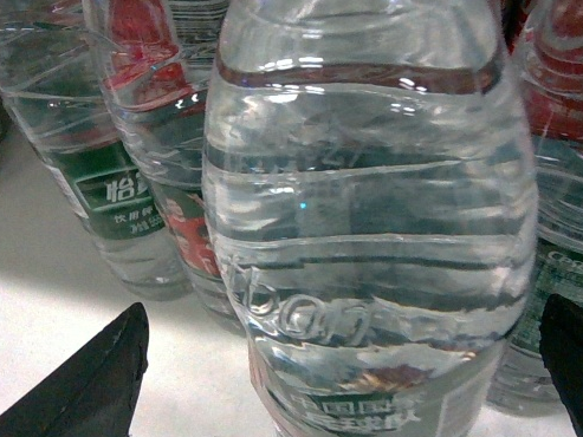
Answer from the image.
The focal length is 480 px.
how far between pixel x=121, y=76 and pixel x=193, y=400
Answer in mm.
159 millimetres

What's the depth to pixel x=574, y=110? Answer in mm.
109 millimetres

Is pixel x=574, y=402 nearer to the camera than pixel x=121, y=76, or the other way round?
pixel x=574, y=402

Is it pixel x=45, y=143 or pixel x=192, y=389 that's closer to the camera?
pixel x=45, y=143

